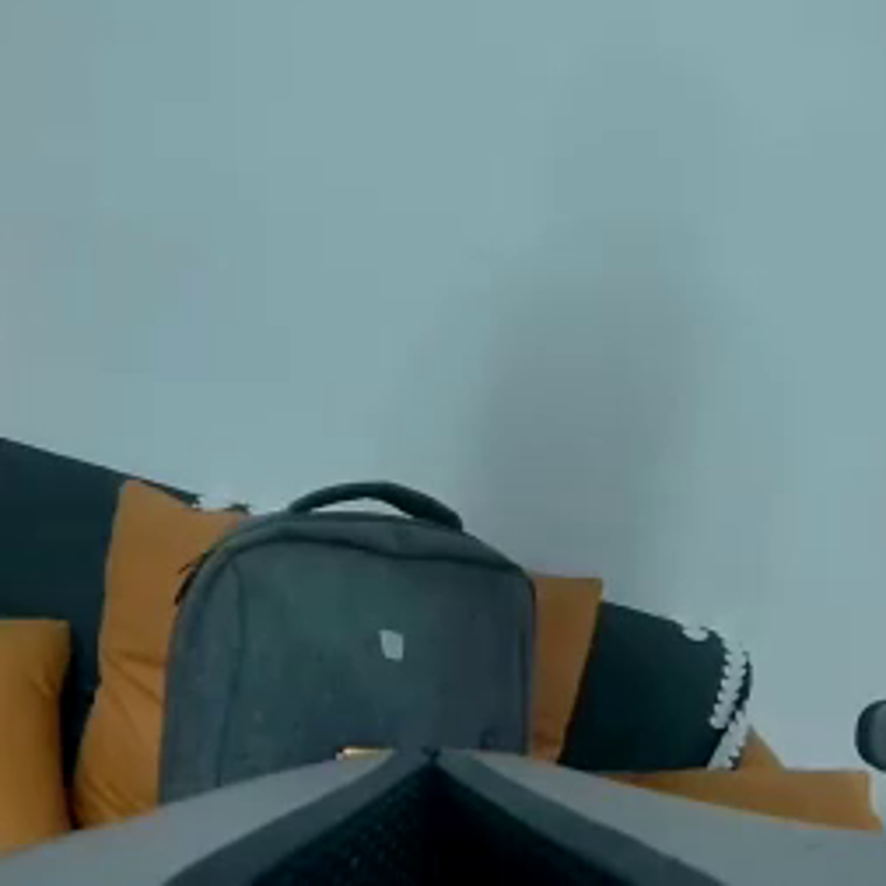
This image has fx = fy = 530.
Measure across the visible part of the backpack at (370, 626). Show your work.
Real span ≈ 27.7 cm
Opposite edges: (168, 655), (535, 603)
Span in the image = √((535 − 168)² + (655 − 603)²) = 371 px
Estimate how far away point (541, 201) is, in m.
0.552
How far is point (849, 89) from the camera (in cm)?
50.3
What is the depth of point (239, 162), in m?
0.528
